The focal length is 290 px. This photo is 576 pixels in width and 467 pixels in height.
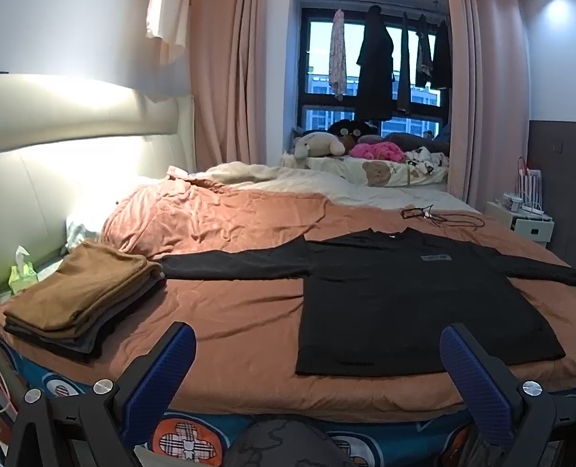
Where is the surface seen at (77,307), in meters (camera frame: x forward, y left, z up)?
(0.365, 0.339, -0.114)

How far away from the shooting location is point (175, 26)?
1309mm

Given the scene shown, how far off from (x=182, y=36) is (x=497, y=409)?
1956mm

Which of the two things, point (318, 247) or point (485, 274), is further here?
point (318, 247)

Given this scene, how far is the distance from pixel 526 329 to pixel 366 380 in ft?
1.136

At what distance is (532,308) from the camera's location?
46.7cm

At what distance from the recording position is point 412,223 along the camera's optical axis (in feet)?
3.641

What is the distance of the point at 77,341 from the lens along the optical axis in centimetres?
34.4

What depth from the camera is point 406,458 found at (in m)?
0.370

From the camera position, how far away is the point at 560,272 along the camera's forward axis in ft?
1.993

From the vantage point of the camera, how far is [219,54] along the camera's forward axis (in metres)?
1.689

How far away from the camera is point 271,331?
49.7cm

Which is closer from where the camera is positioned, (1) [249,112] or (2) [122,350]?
(2) [122,350]

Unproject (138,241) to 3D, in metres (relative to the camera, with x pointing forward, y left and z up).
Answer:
(0.790, 0.446, -0.024)

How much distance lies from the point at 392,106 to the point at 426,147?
0.461 metres

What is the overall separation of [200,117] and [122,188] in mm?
1012

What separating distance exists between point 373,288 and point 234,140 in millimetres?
1566

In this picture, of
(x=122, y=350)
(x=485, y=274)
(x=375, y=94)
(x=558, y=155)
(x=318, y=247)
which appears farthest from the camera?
(x=375, y=94)

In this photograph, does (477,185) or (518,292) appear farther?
(477,185)

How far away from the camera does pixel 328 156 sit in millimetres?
1988

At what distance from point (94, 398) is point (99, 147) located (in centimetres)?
129.8

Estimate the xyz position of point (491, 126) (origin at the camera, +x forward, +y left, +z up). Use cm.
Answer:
(157.2, -139.8, 76.1)

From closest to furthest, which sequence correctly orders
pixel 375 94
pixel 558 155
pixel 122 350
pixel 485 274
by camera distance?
1. pixel 122 350
2. pixel 485 274
3. pixel 558 155
4. pixel 375 94
